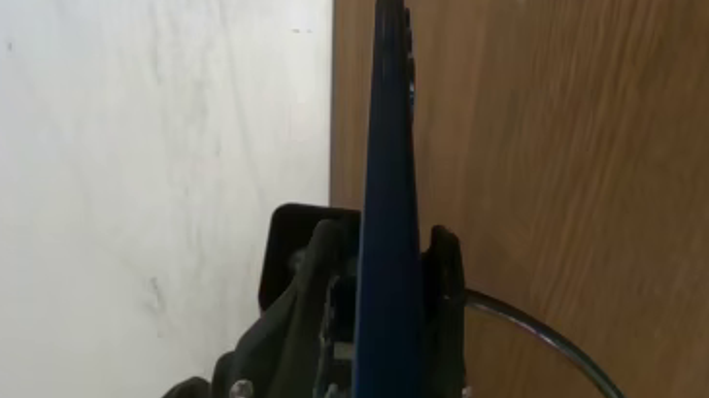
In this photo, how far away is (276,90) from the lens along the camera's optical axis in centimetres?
50.0

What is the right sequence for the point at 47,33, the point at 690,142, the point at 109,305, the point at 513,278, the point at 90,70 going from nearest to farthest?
1. the point at 690,142
2. the point at 47,33
3. the point at 90,70
4. the point at 513,278
5. the point at 109,305

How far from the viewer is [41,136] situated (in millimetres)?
397

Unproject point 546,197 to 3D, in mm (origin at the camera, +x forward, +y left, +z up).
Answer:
(397, -124, 1)

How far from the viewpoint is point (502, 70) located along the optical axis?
39.1cm

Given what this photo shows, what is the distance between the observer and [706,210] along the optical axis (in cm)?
31.8

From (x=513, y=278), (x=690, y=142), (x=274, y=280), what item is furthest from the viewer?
(x=513, y=278)

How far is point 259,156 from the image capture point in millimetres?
517

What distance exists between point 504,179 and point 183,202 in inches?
9.45

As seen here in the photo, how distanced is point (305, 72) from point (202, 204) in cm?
13.3

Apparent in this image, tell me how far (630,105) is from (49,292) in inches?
15.49

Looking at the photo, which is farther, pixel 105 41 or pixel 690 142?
pixel 105 41

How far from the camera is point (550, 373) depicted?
0.449m

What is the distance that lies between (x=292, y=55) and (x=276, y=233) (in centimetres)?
29.4

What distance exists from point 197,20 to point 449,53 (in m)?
0.171

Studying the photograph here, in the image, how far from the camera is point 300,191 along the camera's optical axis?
0.567 meters

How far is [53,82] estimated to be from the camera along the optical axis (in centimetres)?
38.6

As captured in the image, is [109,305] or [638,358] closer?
[638,358]

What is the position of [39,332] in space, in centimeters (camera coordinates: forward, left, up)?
(45.8, 21.9, -9.4)

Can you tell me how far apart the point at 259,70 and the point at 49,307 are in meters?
0.223

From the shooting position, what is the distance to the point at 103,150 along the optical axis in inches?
16.83

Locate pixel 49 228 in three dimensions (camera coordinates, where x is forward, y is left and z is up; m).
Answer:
(0.426, 0.198, -0.019)

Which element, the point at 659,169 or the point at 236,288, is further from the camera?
the point at 236,288
